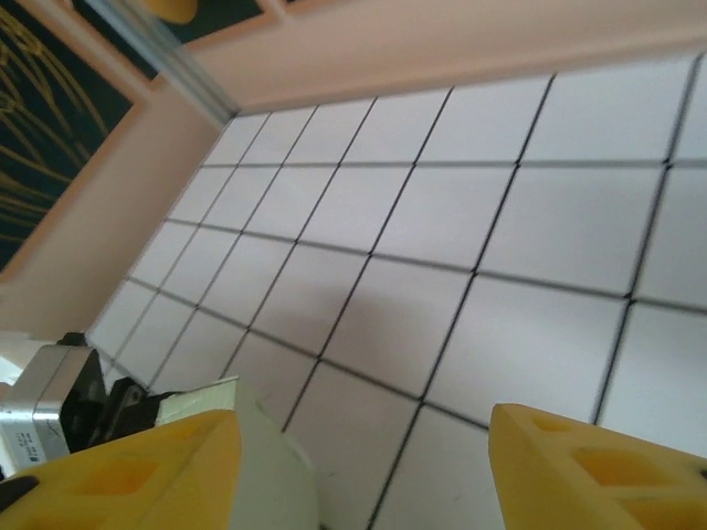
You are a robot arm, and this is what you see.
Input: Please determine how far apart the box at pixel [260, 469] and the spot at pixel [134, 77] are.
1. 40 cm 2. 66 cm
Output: 2
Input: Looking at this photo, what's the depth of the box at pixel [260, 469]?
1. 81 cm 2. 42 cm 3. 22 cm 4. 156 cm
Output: 3
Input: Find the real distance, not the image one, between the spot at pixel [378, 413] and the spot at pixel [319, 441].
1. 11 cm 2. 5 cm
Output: 2
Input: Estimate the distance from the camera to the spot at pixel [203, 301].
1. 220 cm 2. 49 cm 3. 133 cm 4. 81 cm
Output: 2
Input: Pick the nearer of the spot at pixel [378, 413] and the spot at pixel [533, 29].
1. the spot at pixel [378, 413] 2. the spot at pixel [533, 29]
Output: 1
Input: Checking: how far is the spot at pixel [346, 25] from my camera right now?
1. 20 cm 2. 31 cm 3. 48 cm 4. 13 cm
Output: 3
